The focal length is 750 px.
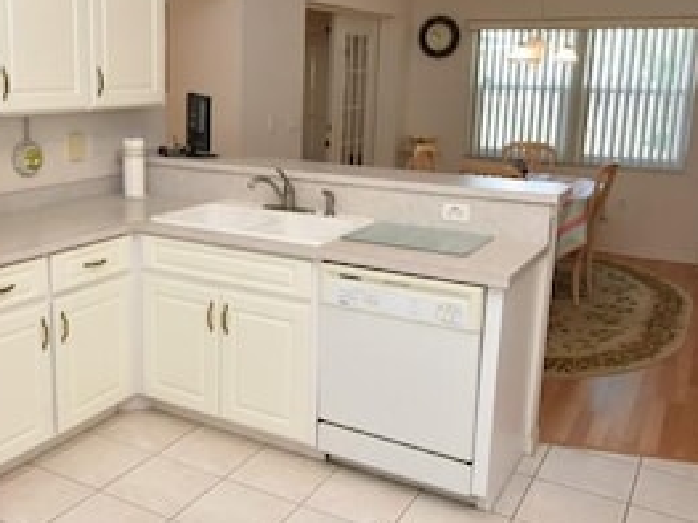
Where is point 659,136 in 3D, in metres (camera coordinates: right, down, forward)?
(2.47, -1.04, 6.47)

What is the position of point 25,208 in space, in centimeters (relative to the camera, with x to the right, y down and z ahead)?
(-146, -24, 319)

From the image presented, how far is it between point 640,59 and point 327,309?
4.76 metres

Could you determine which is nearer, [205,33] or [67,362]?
[67,362]

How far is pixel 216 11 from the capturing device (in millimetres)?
4361

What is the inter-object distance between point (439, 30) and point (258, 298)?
4.81 meters

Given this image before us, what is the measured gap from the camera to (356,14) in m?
5.97

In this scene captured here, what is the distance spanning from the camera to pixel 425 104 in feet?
23.5

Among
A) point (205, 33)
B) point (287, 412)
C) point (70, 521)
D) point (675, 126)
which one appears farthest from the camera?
point (675, 126)

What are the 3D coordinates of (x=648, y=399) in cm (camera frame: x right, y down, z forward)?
(135, 62, 376)

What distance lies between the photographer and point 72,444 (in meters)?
2.93

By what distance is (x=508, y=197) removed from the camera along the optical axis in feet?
9.52

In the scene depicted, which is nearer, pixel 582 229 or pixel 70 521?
pixel 70 521

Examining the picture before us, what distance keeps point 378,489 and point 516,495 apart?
19.2 inches

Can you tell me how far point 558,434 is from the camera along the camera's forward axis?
335 centimetres

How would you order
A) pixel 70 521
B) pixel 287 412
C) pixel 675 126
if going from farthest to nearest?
pixel 675 126
pixel 287 412
pixel 70 521

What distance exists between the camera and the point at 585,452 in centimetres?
321

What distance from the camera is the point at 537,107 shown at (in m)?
6.83

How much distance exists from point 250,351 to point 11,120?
4.75ft

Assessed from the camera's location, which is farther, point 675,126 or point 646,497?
point 675,126

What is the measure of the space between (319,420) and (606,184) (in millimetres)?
3198

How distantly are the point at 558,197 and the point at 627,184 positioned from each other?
401cm

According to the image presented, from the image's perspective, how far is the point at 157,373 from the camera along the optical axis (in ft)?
10.2
